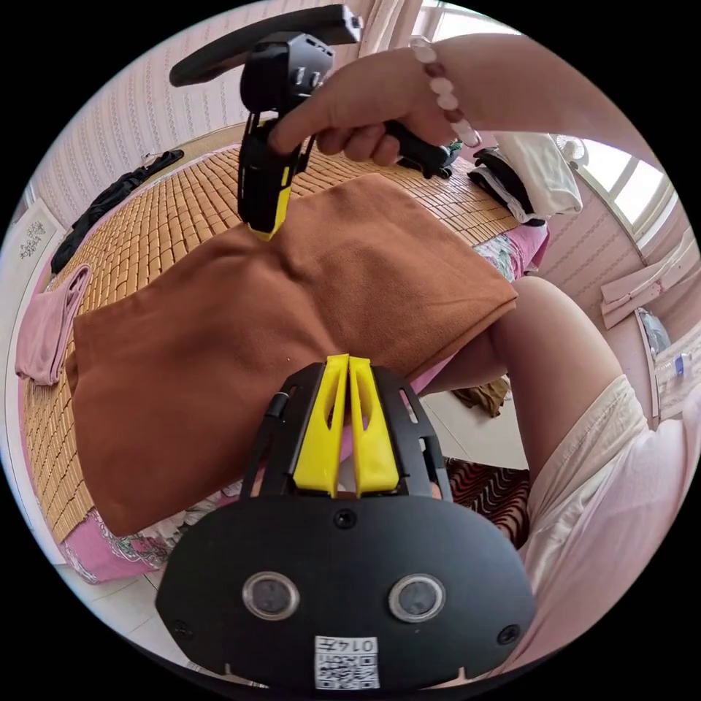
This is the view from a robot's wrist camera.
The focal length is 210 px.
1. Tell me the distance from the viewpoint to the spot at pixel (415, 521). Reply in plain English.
The range from the camera to the spot at pixel (415, 521) is 4.4 centimeters.
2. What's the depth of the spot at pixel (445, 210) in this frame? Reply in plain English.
The estimated depth of the spot at pixel (445, 210) from the camera is 34.4 centimeters.
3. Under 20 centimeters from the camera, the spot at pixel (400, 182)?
No.
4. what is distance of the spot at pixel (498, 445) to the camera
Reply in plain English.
The spot at pixel (498, 445) has a depth from the camera of 71.0 centimeters.
